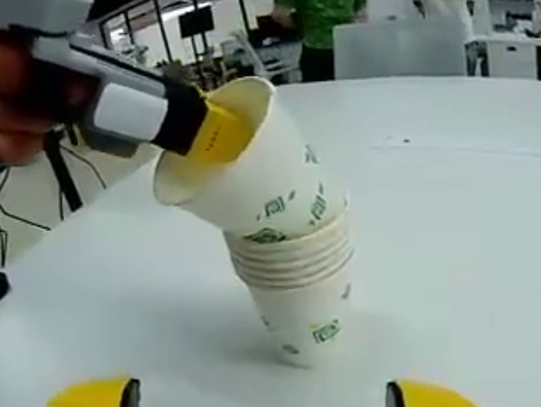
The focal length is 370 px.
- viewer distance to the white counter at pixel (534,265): 254 mm
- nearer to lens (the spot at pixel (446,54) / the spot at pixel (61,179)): The spot at pixel (61,179)
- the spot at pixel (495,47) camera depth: 2040 mm
